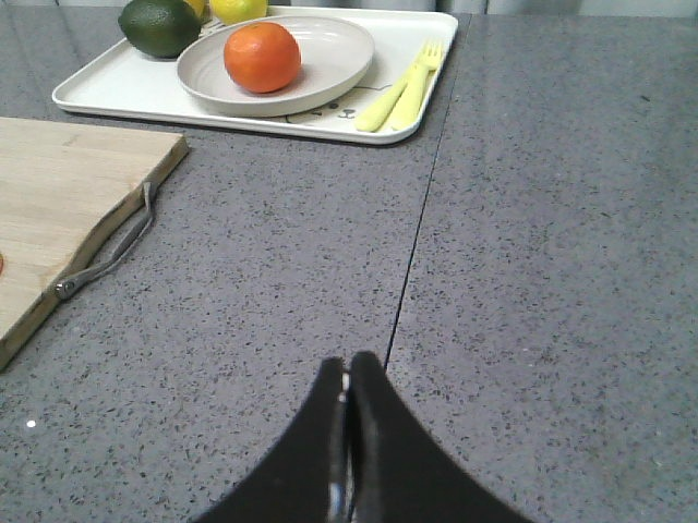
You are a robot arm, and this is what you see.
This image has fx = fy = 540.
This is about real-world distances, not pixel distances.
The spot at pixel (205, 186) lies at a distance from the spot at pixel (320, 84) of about 18 cm.
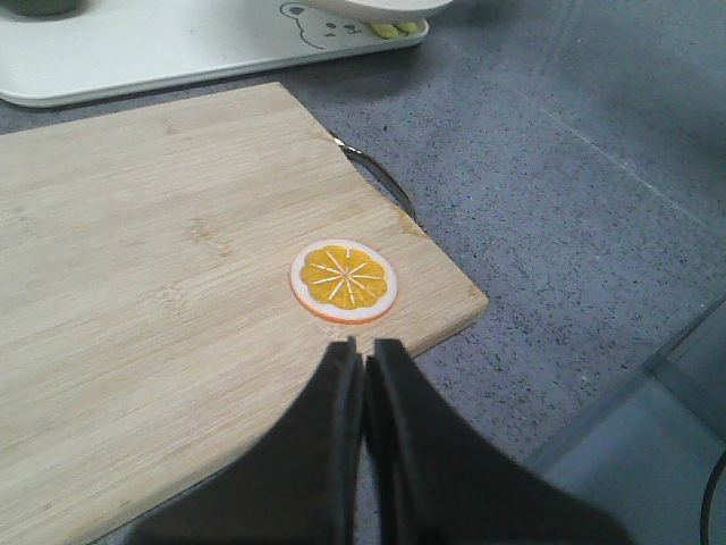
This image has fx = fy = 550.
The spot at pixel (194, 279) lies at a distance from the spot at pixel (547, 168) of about 29 cm.
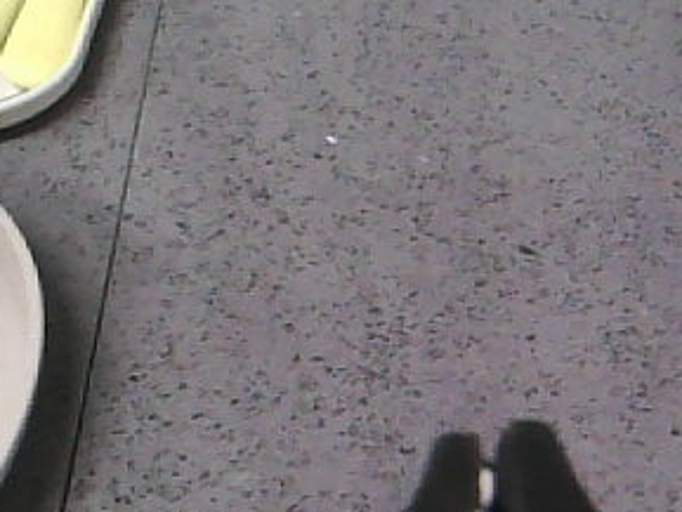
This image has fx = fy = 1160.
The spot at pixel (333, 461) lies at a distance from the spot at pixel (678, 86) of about 19 cm.
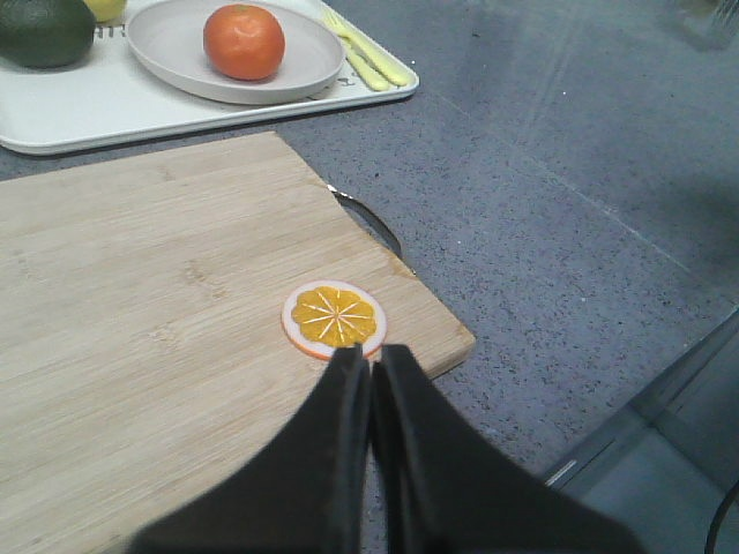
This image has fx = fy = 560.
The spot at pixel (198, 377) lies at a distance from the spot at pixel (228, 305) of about 5 cm.
